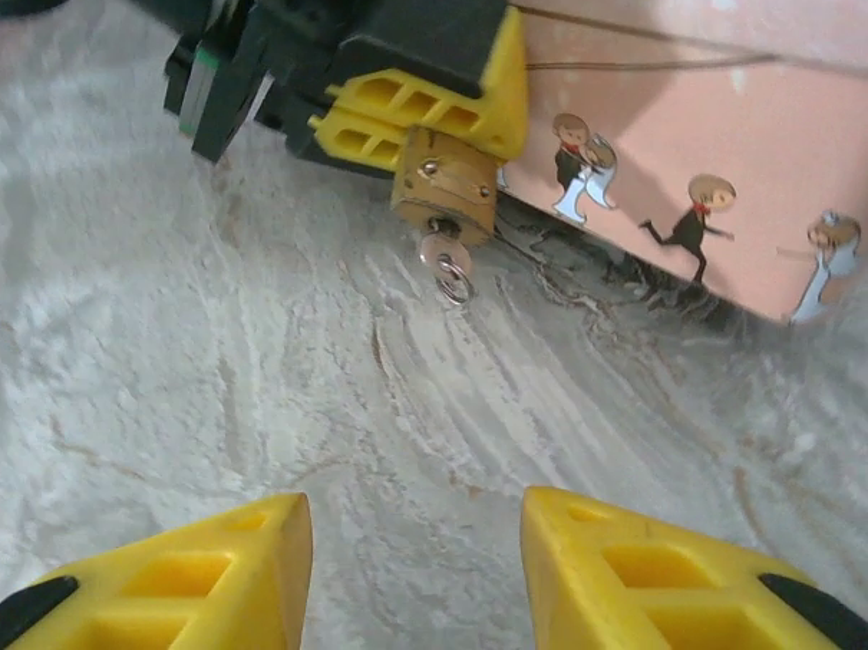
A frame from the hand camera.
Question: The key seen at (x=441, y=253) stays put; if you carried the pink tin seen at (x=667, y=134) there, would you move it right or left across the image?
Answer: left

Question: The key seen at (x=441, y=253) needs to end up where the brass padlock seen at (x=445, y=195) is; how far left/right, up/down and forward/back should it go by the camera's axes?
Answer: 0.1 cm right, 1.5 cm up, 0.5 cm back

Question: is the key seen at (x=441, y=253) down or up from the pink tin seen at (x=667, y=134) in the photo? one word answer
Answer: down

